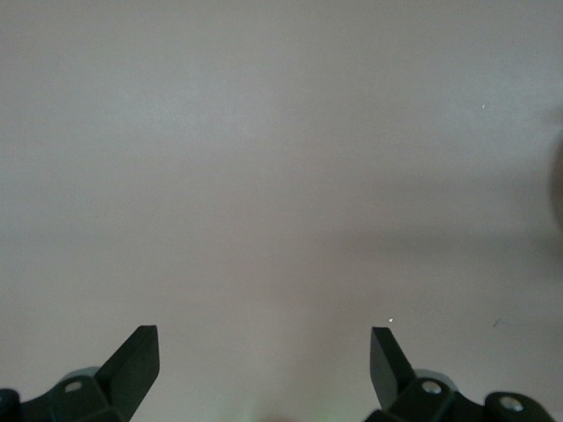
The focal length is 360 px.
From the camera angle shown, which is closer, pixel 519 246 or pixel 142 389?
pixel 142 389

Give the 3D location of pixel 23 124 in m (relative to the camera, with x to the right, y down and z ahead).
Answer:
(-0.450, -0.151, 0.631)

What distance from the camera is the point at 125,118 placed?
24.23 inches

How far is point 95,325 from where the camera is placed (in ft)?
2.289

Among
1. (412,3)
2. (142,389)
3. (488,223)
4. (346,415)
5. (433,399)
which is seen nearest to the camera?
(433,399)

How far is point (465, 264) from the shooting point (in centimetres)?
61.9

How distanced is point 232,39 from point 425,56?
30.8 cm

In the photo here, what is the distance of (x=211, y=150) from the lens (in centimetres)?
61.5

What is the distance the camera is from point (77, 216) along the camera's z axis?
0.657m

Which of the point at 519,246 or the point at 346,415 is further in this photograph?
the point at 346,415

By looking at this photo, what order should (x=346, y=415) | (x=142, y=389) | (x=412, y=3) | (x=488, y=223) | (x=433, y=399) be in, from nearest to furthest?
1. (x=433, y=399)
2. (x=142, y=389)
3. (x=412, y=3)
4. (x=488, y=223)
5. (x=346, y=415)

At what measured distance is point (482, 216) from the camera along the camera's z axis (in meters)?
0.601

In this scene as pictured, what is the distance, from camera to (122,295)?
68.1 cm

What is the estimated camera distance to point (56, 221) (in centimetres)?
66.2

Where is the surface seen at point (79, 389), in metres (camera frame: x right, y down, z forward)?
(-0.058, 0.051, 0.103)

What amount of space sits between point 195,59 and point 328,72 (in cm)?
21.7

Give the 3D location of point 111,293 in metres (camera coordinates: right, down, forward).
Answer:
(-0.320, 0.156, 0.682)

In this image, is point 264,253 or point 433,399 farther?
point 264,253

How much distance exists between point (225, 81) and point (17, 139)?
1.269 feet

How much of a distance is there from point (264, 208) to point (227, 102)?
0.187 m

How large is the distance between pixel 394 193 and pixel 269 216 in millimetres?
216

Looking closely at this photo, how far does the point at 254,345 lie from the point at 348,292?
207 millimetres

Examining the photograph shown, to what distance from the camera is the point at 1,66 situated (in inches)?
24.19
